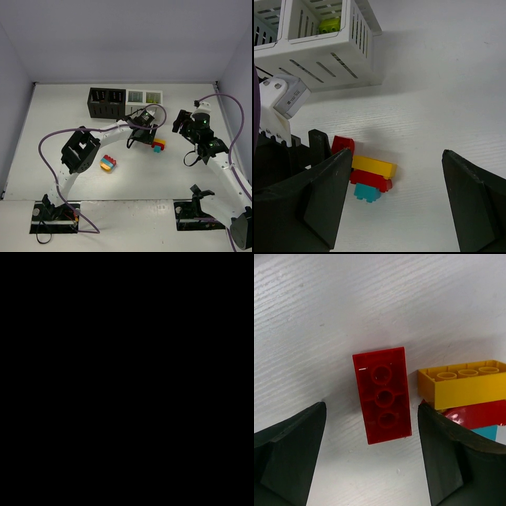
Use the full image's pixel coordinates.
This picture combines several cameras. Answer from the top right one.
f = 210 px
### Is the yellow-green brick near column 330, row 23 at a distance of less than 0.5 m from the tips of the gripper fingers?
Yes.

